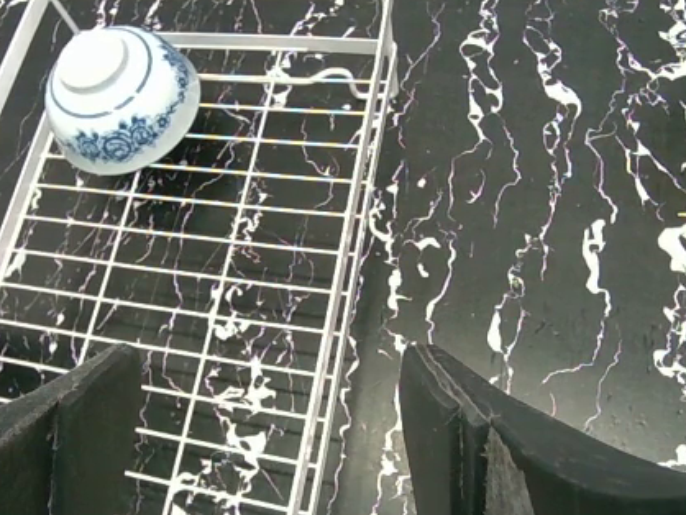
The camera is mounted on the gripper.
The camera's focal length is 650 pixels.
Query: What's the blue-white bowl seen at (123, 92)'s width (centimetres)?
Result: 10.4 cm.
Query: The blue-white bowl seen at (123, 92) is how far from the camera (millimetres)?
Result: 430 mm.
